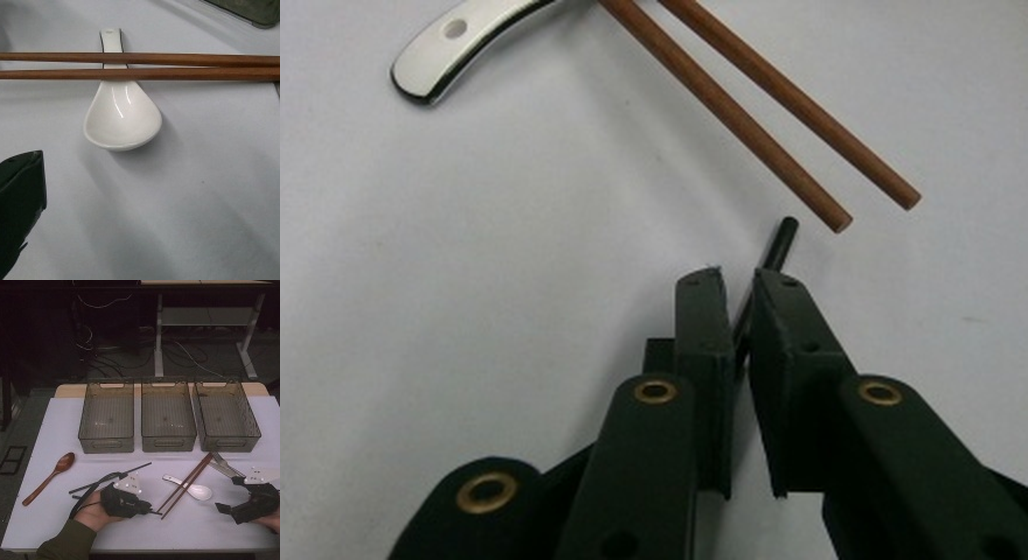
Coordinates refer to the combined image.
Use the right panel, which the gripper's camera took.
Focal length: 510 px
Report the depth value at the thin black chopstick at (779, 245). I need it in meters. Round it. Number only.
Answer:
0.12
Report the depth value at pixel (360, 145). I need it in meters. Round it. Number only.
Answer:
0.13
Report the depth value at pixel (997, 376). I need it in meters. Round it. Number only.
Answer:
0.11
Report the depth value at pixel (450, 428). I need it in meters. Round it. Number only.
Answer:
0.10
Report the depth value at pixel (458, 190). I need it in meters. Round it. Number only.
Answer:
0.13
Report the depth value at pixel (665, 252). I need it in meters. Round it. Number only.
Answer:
0.12
